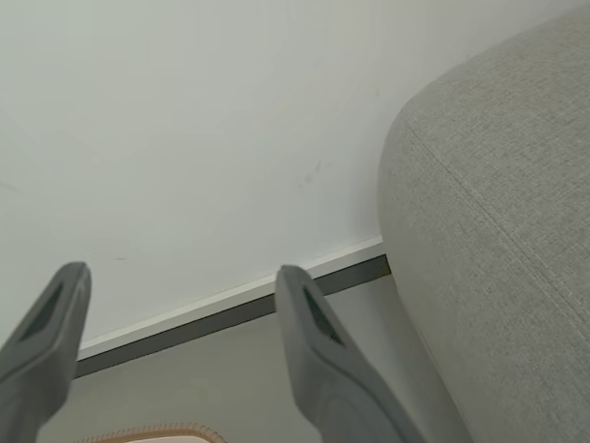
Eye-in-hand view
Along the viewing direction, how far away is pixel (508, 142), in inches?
13.1
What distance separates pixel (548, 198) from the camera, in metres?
0.291
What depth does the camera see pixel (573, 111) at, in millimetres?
320
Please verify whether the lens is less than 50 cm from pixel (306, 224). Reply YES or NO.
NO
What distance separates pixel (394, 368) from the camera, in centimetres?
62.2
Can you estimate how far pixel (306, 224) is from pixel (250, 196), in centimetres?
9.2
